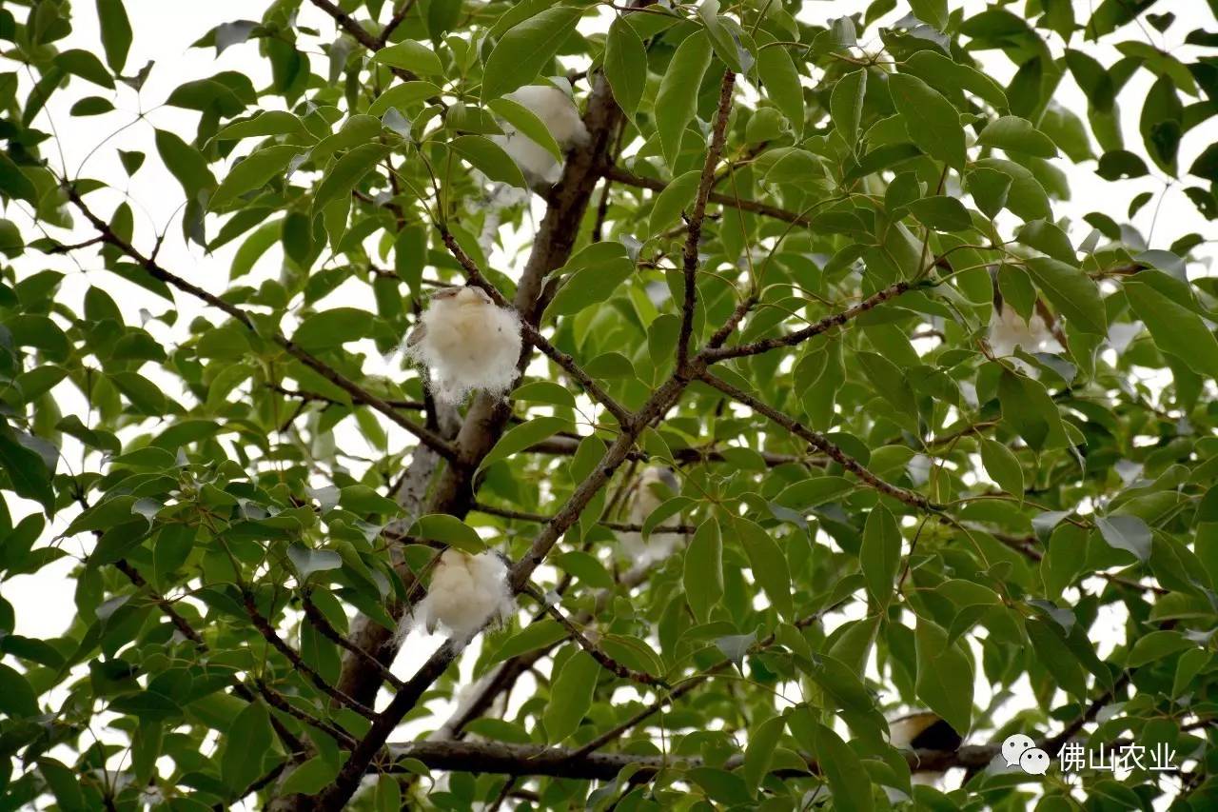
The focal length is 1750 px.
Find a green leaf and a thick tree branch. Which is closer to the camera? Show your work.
Green leaf: pixel (681, 92), depth ~ 132.0 cm
Thick tree branch: pixel (618, 761), depth ~ 184.9 cm
Depths: 132.0 < 184.9
Closer: green leaf
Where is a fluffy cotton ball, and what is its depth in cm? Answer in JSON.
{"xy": [466, 343], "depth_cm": 154.8}
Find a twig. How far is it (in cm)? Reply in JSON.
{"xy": [699, 217], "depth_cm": 133.2}
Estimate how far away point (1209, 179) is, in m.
1.68
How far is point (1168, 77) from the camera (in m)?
1.71
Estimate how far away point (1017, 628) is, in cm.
151.7
